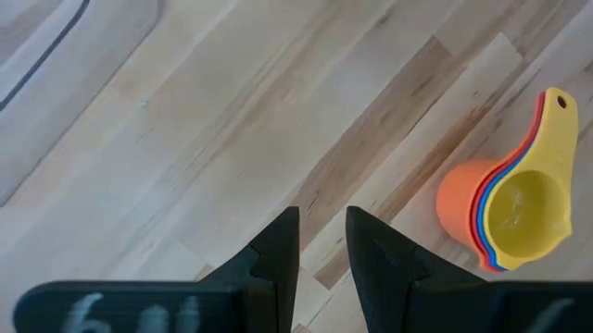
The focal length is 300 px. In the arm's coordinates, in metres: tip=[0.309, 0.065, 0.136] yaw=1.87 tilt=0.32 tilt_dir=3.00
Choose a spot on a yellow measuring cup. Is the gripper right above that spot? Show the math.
Yellow measuring cup: pixel (528, 226)
Going straight down, the gripper lands at: (286, 181)
Gap right in the image ≈ 0.196 m
Gap up in the image ≈ -0.036 m
Image right, in the arm's axes = (cos(yaw), sin(yaw)) = (cos(1.87), sin(1.87)) = (-0.295, 0.956)
Image up, in the arm's axes = (-sin(yaw), cos(yaw)) = (-0.956, -0.295)
Move = gap right × image right + gap up × image up = 0.196 × (-0.295, 0.956) + (-0.036) × (-0.956, -0.295) = (-0.023, 0.198) m
Target = tip + move = (0.309, 0.065) + (-0.023, 0.198) = (0.286, 0.263) m
Distance to move = √((-0.023)² + 0.198²) = 0.199 m
Lined up (within 0.02 m)? 0.199 ≥ 0.02, so no
